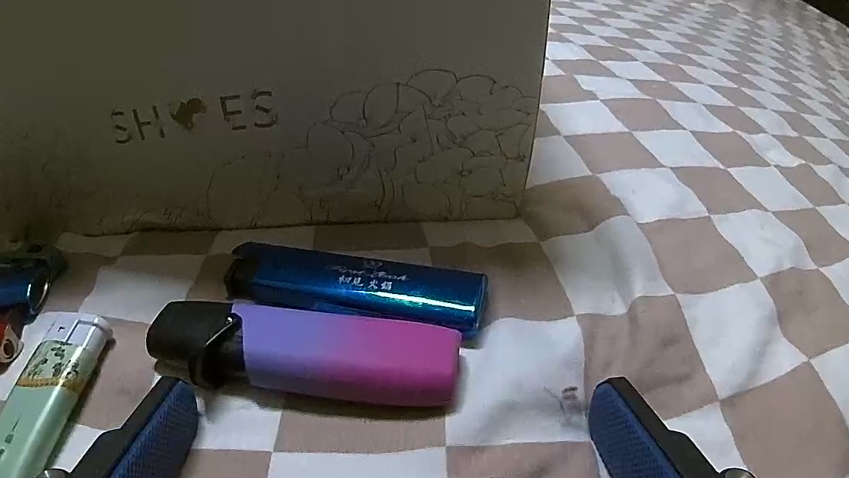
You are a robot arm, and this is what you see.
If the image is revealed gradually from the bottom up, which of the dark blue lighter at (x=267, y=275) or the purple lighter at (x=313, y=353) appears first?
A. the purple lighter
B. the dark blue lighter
A
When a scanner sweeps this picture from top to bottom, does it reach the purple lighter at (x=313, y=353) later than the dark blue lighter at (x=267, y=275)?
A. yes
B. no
A
